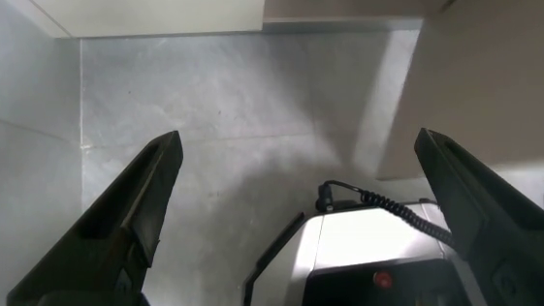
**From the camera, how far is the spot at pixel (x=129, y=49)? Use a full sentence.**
Measured from the camera, the spot at pixel (x=129, y=49) is 79.8 cm away.

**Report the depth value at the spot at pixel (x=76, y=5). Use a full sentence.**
Relative to the camera, the spot at pixel (x=76, y=5) sits at a depth of 56.9 cm.

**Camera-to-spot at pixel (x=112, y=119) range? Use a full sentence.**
The camera sees the spot at pixel (x=112, y=119) at a depth of 77.6 cm.

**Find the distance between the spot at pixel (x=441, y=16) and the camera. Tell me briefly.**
The spot at pixel (x=441, y=16) sits 67.4 cm from the camera.

